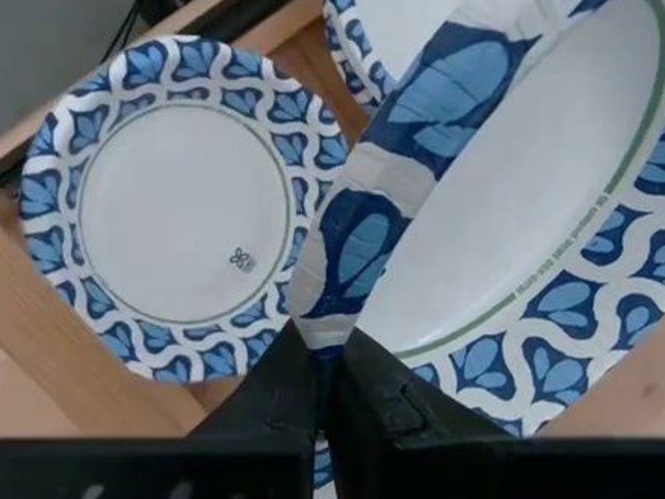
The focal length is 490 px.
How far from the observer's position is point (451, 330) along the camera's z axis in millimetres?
169

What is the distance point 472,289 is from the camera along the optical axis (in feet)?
0.55

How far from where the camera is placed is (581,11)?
70 millimetres

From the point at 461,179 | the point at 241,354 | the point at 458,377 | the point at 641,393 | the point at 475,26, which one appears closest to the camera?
the point at 475,26

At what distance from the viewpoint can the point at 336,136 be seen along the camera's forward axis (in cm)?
27.9

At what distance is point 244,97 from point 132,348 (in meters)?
0.15

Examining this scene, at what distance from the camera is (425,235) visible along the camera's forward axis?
0.14m

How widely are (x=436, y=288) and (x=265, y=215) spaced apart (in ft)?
0.50

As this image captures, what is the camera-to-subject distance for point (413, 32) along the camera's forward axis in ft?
1.01

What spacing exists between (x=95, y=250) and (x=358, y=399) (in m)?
0.23

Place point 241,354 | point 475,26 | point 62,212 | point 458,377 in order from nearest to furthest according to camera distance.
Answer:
point 475,26
point 458,377
point 62,212
point 241,354

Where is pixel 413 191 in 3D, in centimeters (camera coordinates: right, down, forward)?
(1.1, -0.8, 7.2)

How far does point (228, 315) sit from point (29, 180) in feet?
0.42

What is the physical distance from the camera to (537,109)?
0.14 metres

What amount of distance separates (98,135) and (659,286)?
0.24m

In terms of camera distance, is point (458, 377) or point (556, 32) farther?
point (458, 377)

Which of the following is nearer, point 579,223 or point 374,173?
point 374,173

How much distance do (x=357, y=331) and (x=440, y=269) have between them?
0.07 metres

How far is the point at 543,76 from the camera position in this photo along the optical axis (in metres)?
0.13

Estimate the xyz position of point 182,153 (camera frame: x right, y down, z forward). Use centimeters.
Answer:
(-8.5, -5.4, 26.8)

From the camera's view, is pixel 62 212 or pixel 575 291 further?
pixel 62 212

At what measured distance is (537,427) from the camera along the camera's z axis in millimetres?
177

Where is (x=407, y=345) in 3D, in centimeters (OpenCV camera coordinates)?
(2.4, 3.1, 16.1)
